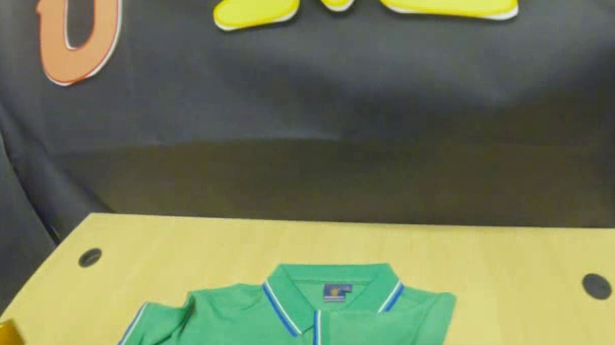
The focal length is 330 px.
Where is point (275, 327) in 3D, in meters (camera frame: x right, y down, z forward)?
(-0.039, 0.202, 0.338)

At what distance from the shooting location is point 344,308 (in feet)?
1.150

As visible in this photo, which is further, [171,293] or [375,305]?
[171,293]

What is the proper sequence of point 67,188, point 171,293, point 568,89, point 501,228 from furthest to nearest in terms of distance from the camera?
point 67,188
point 501,228
point 171,293
point 568,89

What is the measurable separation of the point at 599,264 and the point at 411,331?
34.6 cm

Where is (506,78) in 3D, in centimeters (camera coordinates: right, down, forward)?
(21.8, -13.1, 30.5)

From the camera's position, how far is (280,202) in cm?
50.9

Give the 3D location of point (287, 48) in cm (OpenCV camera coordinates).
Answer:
(-2.5, -17.1, 36.6)

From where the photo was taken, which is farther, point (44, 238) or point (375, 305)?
point (44, 238)

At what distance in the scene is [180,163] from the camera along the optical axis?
49.5cm

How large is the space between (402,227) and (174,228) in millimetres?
399

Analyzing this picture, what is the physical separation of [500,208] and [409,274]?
18.7 cm

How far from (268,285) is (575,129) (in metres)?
0.465

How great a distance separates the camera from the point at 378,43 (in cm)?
33.4

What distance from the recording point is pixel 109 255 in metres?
0.496

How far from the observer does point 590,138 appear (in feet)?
1.000

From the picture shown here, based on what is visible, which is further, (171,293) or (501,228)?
(501,228)

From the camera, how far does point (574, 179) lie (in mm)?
353

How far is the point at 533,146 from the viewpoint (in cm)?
34.4

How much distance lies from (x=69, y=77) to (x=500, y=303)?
79.2cm

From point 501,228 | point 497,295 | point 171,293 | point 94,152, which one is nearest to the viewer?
point 497,295

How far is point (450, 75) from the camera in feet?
1.073

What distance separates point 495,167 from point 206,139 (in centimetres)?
40.0
